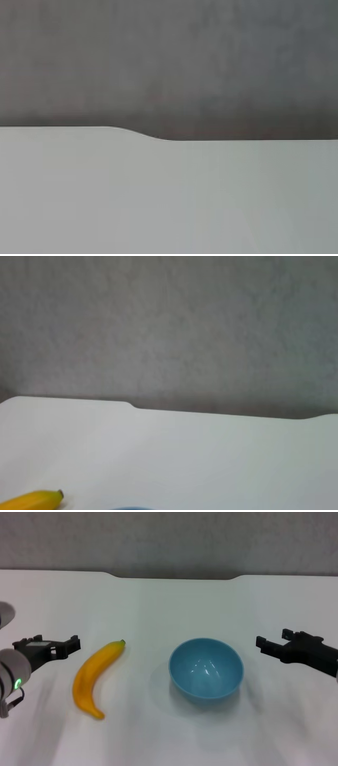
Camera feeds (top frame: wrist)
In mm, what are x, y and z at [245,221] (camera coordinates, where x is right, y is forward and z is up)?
(56, 476, -70)

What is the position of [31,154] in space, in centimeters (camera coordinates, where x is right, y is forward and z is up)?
(-11.5, 52.0, -2.4)

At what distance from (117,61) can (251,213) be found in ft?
0.569

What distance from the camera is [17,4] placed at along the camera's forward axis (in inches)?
19.84

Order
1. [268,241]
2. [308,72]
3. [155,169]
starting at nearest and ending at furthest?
1. [268,241]
2. [155,169]
3. [308,72]

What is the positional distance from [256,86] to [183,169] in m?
0.115

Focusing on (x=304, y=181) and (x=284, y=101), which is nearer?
(x=304, y=181)

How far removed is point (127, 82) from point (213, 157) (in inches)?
3.96

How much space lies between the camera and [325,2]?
54.9cm

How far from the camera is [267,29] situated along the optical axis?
555mm

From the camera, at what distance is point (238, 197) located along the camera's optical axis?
500 millimetres

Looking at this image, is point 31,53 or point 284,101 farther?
point 284,101

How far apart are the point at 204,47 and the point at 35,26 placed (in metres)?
0.147

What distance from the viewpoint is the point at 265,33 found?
557mm

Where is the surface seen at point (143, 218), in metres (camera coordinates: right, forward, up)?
(-0.019, 0.465, -0.067)

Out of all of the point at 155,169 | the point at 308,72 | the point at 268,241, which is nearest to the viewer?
the point at 268,241

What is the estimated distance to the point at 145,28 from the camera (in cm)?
53.5

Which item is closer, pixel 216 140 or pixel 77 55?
pixel 77 55

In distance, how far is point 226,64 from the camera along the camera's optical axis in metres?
0.568

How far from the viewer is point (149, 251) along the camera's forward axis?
435mm

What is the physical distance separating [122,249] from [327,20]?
271mm

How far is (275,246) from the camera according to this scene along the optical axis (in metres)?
0.456

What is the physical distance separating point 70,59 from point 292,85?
203 millimetres
